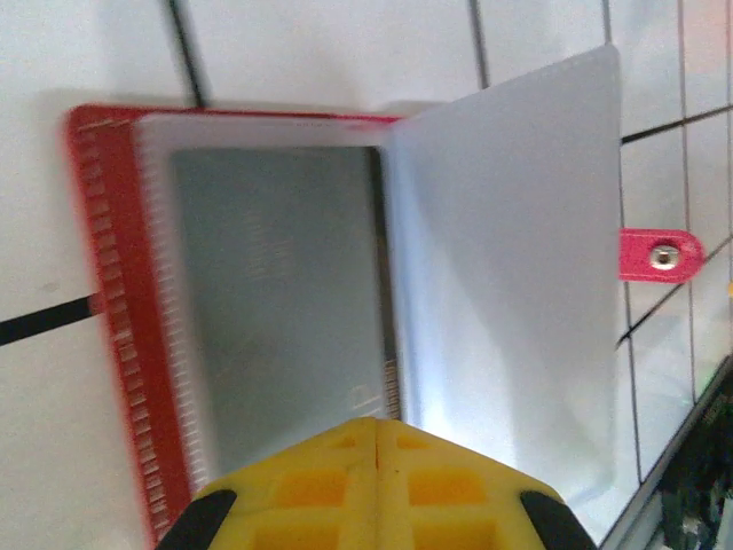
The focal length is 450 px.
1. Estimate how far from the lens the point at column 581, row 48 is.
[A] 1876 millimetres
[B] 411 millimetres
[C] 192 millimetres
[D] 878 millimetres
[C] 192 millimetres
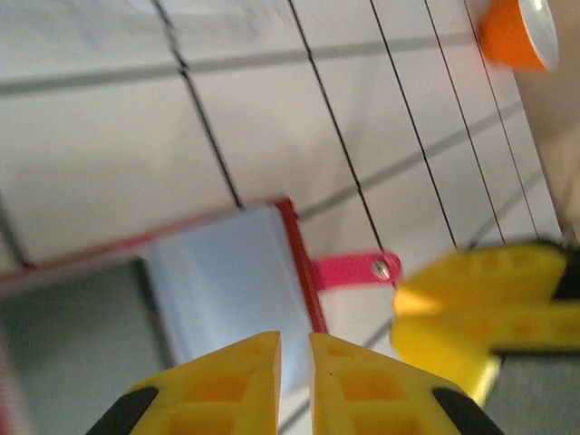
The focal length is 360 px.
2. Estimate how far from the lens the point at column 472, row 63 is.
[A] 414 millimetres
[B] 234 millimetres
[A] 414 millimetres
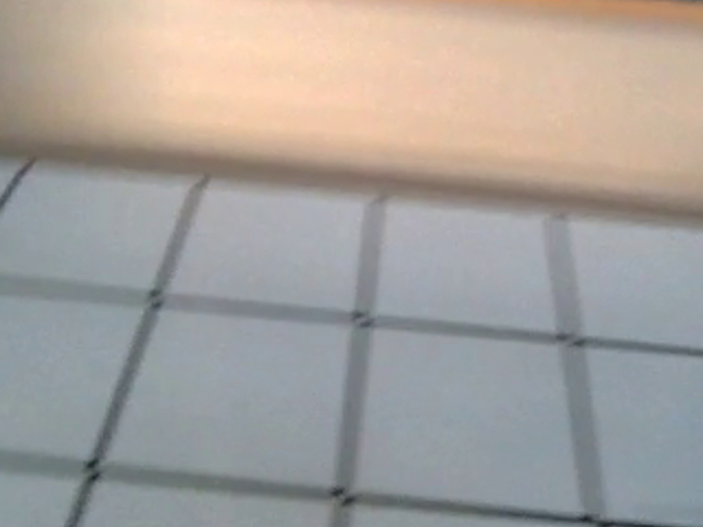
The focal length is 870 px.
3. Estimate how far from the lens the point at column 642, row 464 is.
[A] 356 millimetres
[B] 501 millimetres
[A] 356 millimetres
